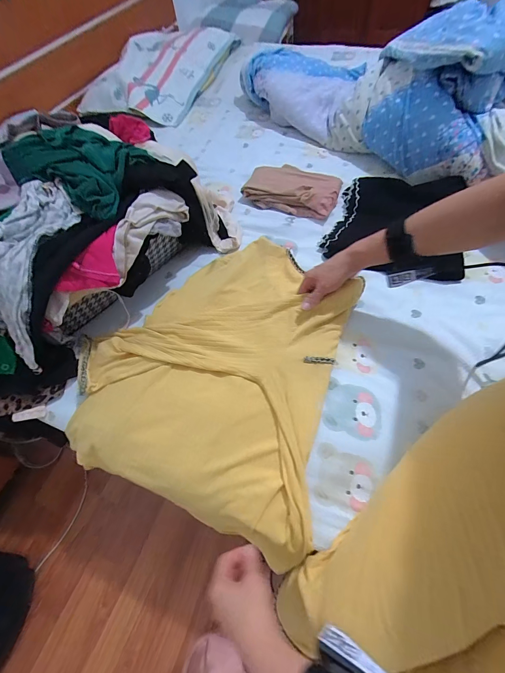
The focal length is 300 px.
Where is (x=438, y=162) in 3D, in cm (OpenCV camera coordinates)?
(41.8, -39.3, 66.4)

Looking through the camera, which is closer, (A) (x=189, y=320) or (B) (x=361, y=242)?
(B) (x=361, y=242)

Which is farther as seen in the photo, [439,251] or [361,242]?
[361,242]

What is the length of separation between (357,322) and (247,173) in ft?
2.037

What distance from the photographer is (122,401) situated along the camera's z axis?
0.535 meters

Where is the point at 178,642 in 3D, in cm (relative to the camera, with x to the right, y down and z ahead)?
(-18.8, 77.7, 74.9)

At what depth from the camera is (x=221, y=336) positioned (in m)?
0.569

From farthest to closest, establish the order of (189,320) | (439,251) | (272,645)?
(189,320), (439,251), (272,645)

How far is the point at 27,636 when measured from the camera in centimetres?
76.9

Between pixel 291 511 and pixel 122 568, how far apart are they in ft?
2.233

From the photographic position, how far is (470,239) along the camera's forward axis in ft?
1.332

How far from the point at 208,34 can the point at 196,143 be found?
79.7cm

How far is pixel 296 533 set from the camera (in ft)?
1.446

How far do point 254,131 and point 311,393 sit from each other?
38.78 inches

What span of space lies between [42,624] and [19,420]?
638mm

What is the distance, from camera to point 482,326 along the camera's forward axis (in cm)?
54.8

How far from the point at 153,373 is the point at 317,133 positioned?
0.914 meters

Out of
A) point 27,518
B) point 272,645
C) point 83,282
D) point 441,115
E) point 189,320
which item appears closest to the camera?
point 272,645

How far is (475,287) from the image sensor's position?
599 mm

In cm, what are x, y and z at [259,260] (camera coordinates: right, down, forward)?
(1.6, -17.0, 66.2)

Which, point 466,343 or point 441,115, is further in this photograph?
point 441,115

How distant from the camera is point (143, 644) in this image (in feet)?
2.435

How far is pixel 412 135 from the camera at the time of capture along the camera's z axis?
710 millimetres
